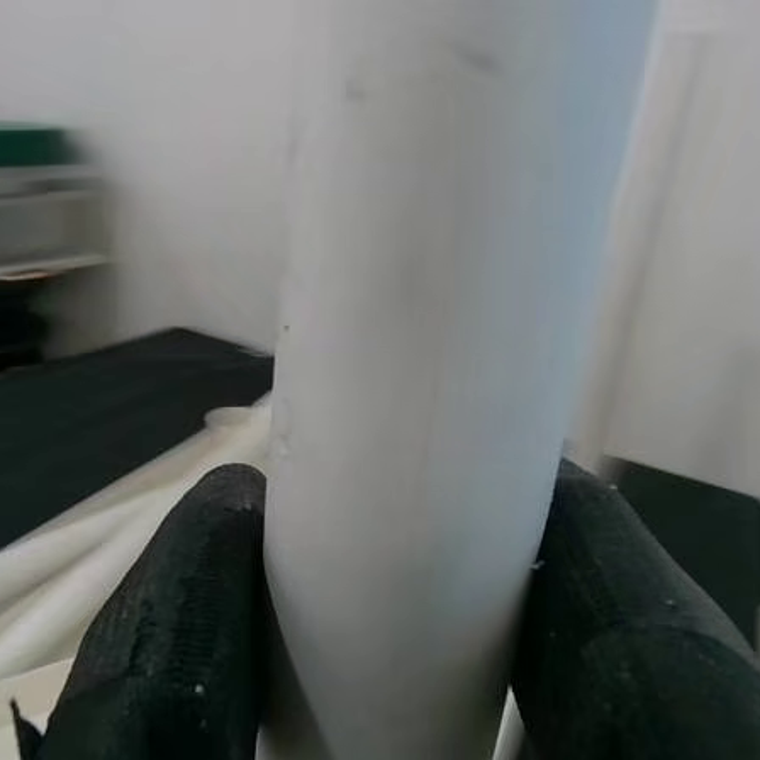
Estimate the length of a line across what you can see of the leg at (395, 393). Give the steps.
Real span ≈ 2.8 cm
Opposite edges: (275, 370), (565, 427)
Span in pixels = √((565 - 275)² + (427 - 370)²) = 296 px
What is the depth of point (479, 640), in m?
0.069
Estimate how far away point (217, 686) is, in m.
0.059
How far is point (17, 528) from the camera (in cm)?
54.4
